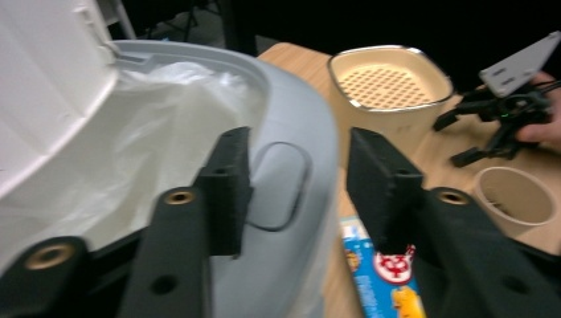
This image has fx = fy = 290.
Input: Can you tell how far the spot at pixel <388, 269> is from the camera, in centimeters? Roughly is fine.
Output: ~31 centimeters
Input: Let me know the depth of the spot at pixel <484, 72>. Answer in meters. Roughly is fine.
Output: ~0.38 meters
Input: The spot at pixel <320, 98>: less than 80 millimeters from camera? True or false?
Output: False
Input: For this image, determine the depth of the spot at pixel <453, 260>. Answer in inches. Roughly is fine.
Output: ~2 inches
